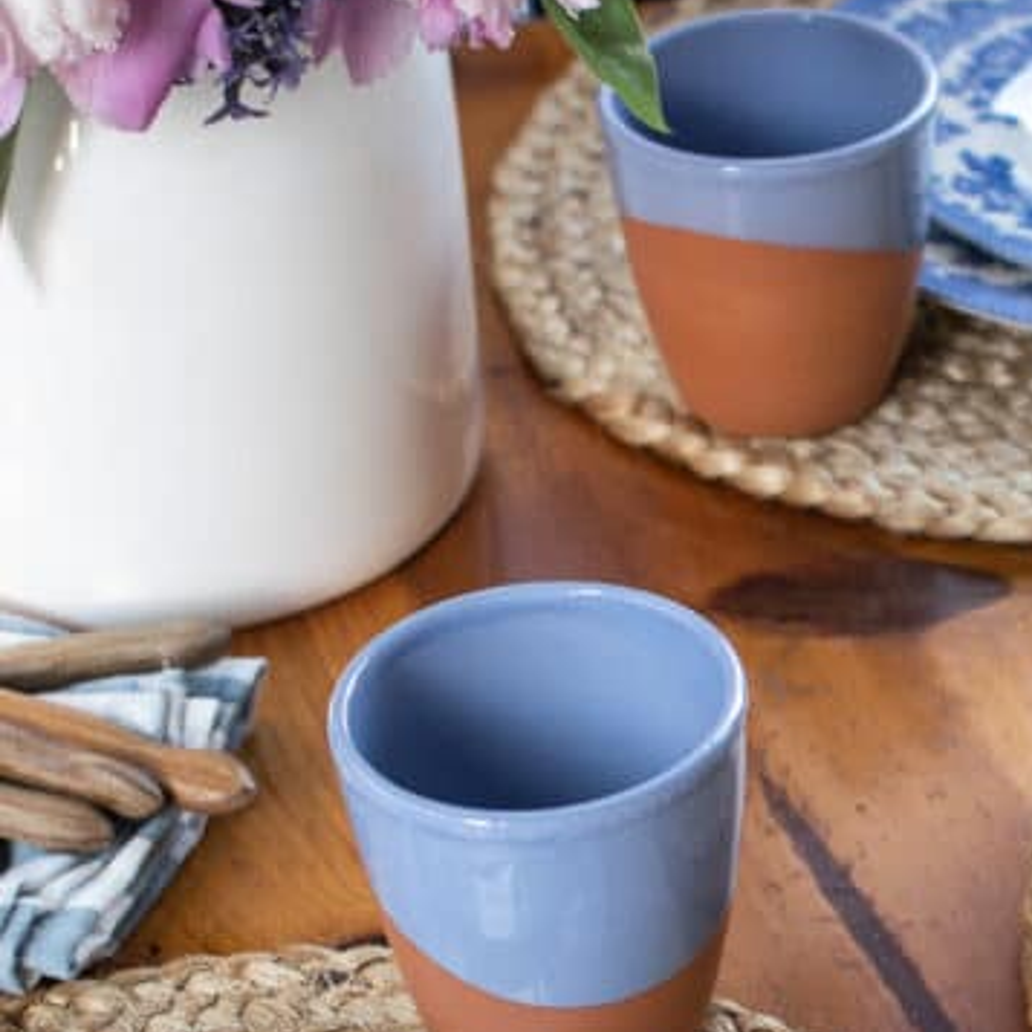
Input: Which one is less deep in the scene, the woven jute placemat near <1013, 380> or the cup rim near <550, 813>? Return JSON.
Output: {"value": "cup rim"}
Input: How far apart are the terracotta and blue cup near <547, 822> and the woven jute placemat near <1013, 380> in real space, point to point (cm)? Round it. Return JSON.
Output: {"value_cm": 32}
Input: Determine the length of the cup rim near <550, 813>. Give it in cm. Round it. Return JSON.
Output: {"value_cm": 9}
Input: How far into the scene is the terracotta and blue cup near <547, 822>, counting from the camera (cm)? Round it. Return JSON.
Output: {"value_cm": 101}
